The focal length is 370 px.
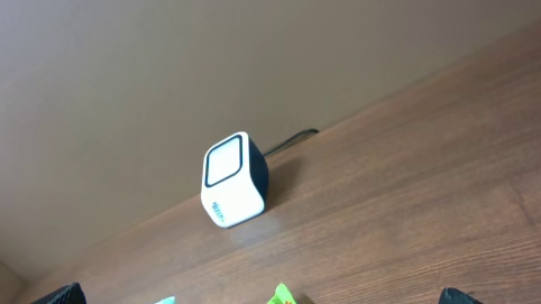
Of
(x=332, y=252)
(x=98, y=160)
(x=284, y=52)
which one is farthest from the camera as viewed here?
(x=98, y=160)

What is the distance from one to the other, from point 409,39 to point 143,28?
40.2cm

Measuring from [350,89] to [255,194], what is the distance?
23.1 centimetres

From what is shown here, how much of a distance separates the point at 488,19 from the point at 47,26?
0.667 m

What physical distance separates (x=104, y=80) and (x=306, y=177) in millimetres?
387

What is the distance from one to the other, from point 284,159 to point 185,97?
20.0 centimetres

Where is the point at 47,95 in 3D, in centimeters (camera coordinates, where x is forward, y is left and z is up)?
(65.2, 40.5, 10.2)

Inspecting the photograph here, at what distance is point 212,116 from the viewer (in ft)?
2.092

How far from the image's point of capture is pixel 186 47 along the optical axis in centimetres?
58.1

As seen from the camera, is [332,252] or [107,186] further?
[107,186]

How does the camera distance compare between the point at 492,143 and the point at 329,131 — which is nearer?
the point at 492,143

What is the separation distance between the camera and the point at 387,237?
1.137 ft

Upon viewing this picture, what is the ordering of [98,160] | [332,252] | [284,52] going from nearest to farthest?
[332,252] → [284,52] → [98,160]

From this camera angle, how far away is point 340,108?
0.604m

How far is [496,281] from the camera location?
25.4cm

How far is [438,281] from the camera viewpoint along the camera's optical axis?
0.279m

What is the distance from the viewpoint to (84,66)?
0.615 m

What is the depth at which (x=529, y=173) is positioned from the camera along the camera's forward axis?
315 mm

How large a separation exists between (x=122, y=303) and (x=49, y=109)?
1.257 ft

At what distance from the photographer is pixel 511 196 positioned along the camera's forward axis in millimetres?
305

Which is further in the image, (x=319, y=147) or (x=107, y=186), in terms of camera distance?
(x=107, y=186)

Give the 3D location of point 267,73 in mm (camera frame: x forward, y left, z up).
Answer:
(588, 5, 125)

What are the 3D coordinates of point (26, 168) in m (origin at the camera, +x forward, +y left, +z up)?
(0.746, 0.514, -0.035)
